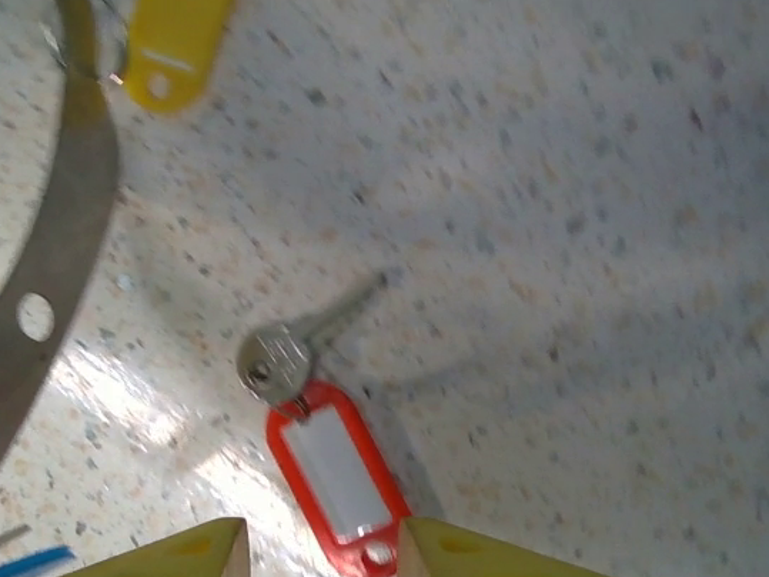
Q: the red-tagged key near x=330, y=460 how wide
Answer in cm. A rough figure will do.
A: 2 cm.
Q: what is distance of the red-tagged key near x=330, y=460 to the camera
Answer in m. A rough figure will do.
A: 0.13 m.
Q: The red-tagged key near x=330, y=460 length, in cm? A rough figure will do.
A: 4 cm.
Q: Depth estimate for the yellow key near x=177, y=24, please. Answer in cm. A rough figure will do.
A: 13 cm.
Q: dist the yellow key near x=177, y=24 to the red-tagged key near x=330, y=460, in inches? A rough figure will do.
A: 4 in.
